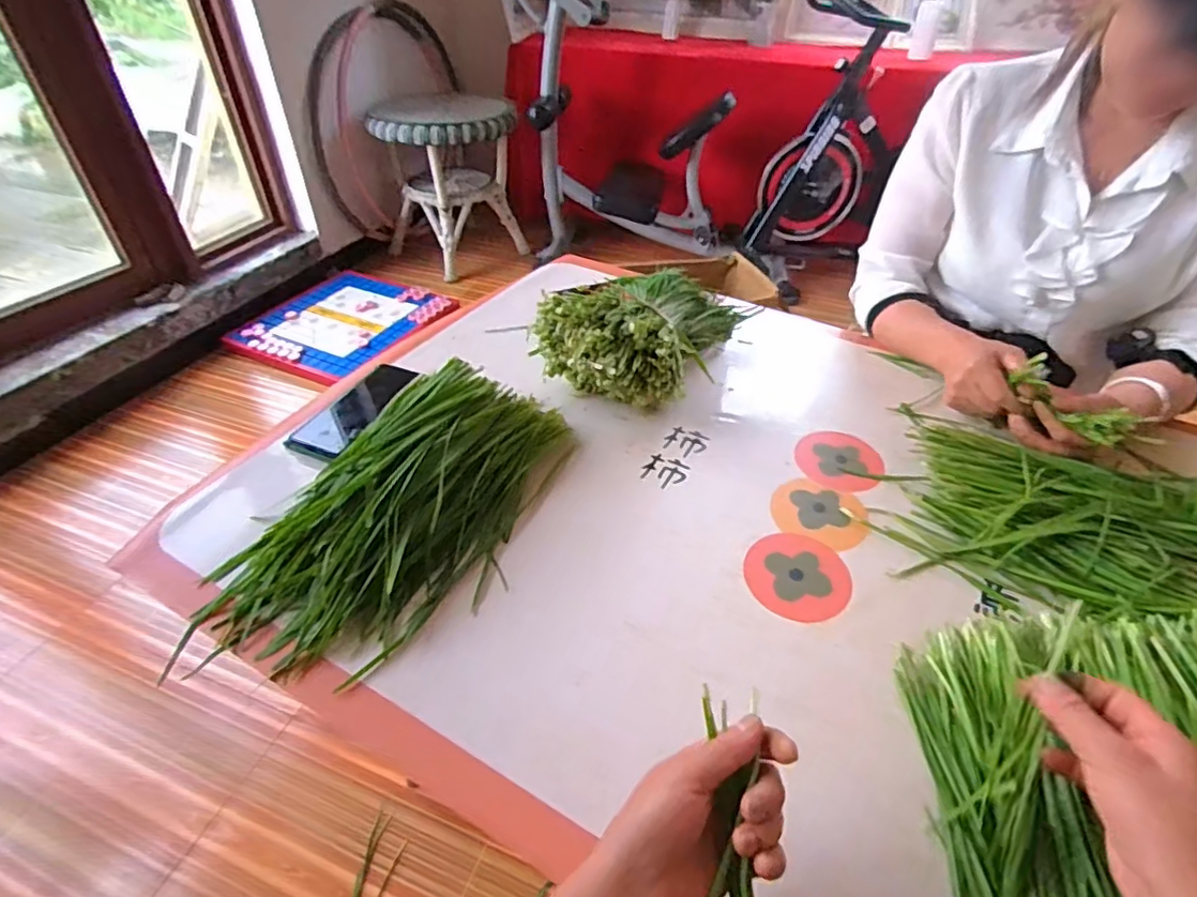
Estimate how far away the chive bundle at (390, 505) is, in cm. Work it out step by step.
Endpoints: (162, 676), (480, 371)
Actual span ≈ 42.2 cm
Span in pixels = √((480 − 162)² + (676 − 371)²) = 441 px
Focal length ≈ 610 px
Depth = focal length × actual span ÷ span in pixels = 610 × 42.2 ÷ 441 = 58.4 cm
